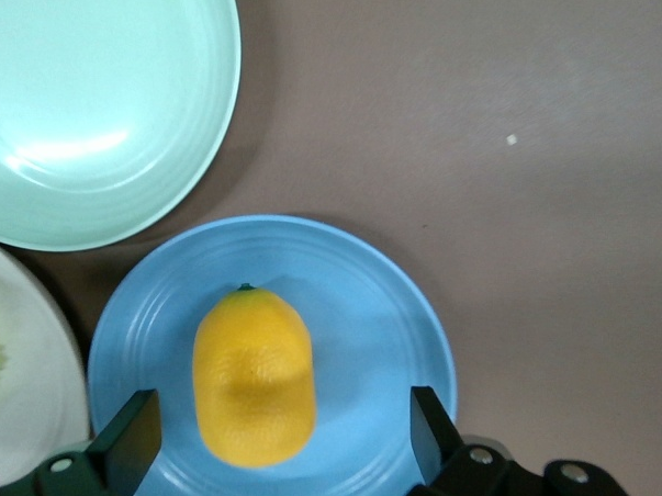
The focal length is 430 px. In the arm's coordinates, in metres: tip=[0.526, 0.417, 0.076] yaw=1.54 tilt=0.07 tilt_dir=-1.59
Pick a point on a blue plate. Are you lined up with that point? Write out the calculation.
Blue plate: at (380, 344)
Where the gripper would land: (293, 367)
Error right in the picture ≈ 0.042 m
Error up in the picture ≈ -0.005 m (measured in the arm's xy plane; from this camera angle, the point appears above the landing spot)
Picture right, in the arm's axes = (cos(yaw), sin(yaw)) = (cos(1.54), sin(1.54)) = (0.031, 1.000)
Picture up, in the arm's axes = (-sin(yaw), cos(yaw)) = (-1.000, 0.031)
Move = error right · picture right + error up · picture up = 0.042 · (0.031, 1.000) + (-0.005) · (-1.000, 0.031) = (0.006, 0.042) m
New position = tip + move = (0.526, 0.417) + (0.006, 0.042) = (0.532, 0.459) m
Distance to move = √(0.006² + 0.042²) = 0.042 m
Lined up (within 0.02 m)? 0.042 ≥ 0.02, so no
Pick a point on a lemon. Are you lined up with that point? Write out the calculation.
Lemon: at (253, 359)
Where the gripper would land: (293, 367)
Error right in the picture ≈ -0.017 m
Error up in the picture ≈ 0.005 m
Picture right, in the arm's axes = (cos(yaw), sin(yaw)) = (cos(1.54), sin(1.54)) = (0.031, 1.000)
Picture up, in the arm's axes = (-sin(yaw), cos(yaw)) = (-1.000, 0.031)
Move = error right · picture right + error up · picture up = -0.017 · (0.031, 1.000) + 0.005 · (-1.000, 0.031) = (-0.006, -0.017) m
New position = tip + move = (0.526, 0.417) + (-0.006, -0.017) = (0.520, 0.400) m
Distance to move = √((-0.006)² + (-0.017)²) = 0.018 m
Lined up (within 0.02 m)? 0.018 < 0.02, so yes
